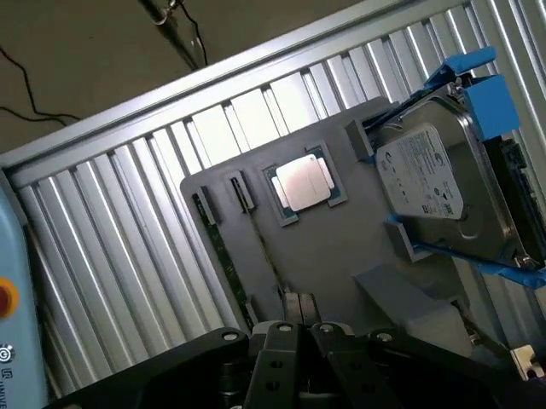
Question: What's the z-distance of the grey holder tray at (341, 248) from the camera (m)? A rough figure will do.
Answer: The grey holder tray at (341, 248) sits about 0.31 m away.

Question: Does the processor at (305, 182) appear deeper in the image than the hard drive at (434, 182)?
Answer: Yes.

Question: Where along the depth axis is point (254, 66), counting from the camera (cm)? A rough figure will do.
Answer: That's 32 cm.

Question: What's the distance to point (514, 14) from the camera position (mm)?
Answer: Roughly 309 mm.

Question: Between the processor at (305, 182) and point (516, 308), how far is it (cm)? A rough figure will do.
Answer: They're about 24 cm apart.

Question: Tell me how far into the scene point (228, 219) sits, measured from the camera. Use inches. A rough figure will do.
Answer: The camera is 12 in from point (228, 219).

